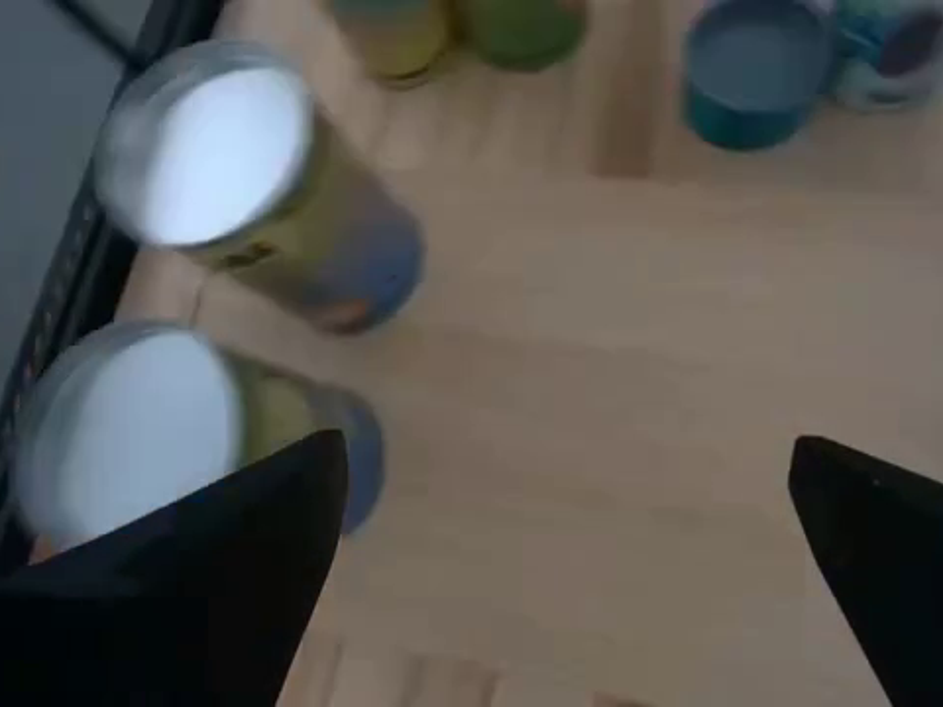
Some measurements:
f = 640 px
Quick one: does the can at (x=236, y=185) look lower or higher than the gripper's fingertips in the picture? In the picture, the can at (x=236, y=185) appears higher than the gripper's fingertips.
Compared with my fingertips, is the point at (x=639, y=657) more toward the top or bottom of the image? The point at (x=639, y=657) is nearer the bottom of the image than the fingertips.
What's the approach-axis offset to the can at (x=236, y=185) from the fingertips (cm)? Approximately 8.9 cm.
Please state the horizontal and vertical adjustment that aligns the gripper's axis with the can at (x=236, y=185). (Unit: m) It's 0.093 m to the left and 0.041 m up in the gripper's frame.
